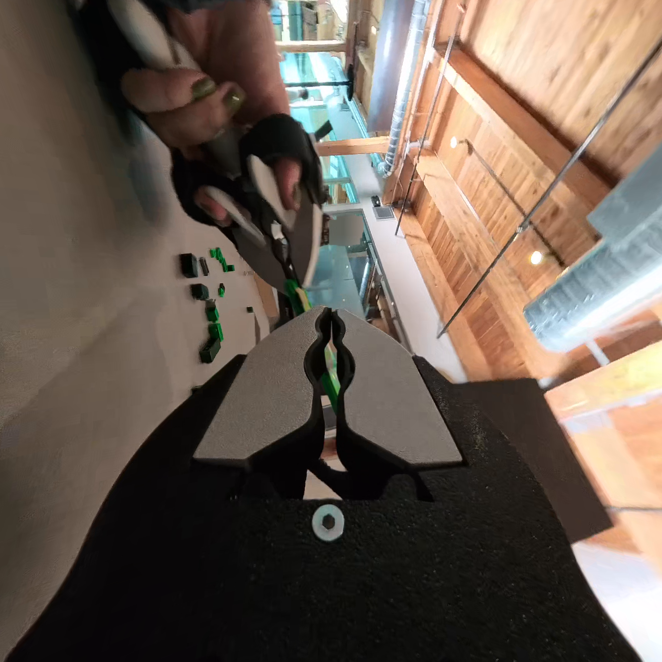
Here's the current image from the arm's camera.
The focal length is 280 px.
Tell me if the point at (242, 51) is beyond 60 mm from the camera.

yes

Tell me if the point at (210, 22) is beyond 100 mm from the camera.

yes

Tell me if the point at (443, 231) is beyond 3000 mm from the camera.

yes

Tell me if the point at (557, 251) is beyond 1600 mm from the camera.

yes

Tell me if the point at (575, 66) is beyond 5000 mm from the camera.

no

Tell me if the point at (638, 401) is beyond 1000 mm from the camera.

yes

